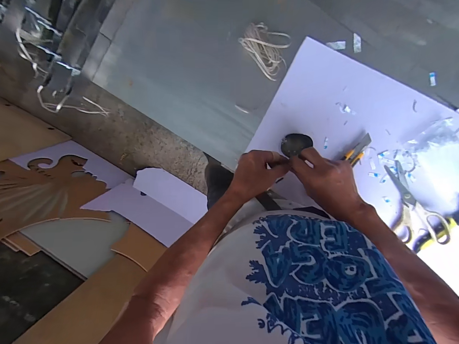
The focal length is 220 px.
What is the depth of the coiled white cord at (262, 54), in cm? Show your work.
Edge pixels: (242, 36), (286, 66)
Real span across the line of sight: about 11.7 cm
Span in the image = sqrt((286 - 242)^2 + (66 - 36)^2) = 53 px
Depth = focal length * real span / span in the image = 220 * 11.7 / 53 = 48.6 cm
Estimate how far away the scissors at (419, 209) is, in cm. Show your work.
Edge pixels: (384, 165), (447, 243)
Real span across the line of sight: about 21.3 cm
Span in the image = sqrt((447 - 384)^2 + (243 - 165)^2) = 100 px
Depth = focal length * real span / span in the image = 220 * 21.3 / 100 = 46.9 cm
